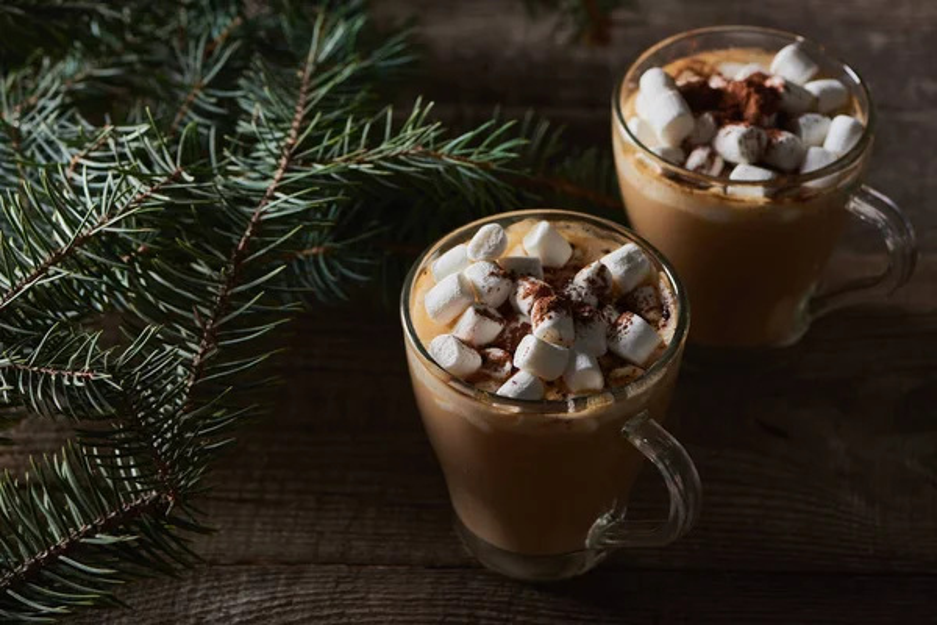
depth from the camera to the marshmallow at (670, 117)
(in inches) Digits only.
24.8
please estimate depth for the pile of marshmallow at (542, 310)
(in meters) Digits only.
0.560
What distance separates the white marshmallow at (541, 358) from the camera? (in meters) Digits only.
0.548
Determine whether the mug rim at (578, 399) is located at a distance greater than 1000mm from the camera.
no
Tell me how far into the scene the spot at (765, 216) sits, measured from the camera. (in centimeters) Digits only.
62.6
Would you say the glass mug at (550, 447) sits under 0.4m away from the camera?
no
